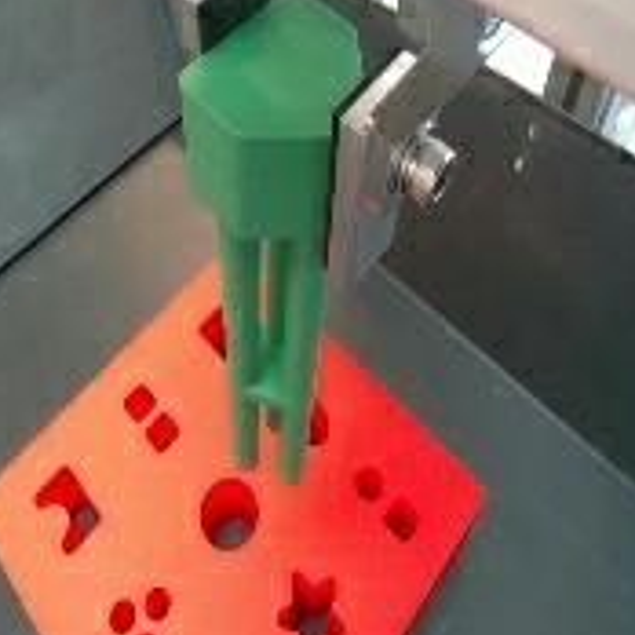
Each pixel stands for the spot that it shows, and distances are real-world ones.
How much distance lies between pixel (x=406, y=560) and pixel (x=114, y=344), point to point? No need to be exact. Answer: 26 centimetres
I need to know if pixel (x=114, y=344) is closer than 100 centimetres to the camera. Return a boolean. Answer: True
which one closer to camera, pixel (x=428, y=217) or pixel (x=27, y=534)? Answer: Pixel (x=27, y=534)
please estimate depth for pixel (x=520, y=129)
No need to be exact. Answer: 36 centimetres
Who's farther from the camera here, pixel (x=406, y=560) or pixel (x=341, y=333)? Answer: Pixel (x=341, y=333)
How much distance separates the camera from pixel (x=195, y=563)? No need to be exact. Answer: 33 centimetres
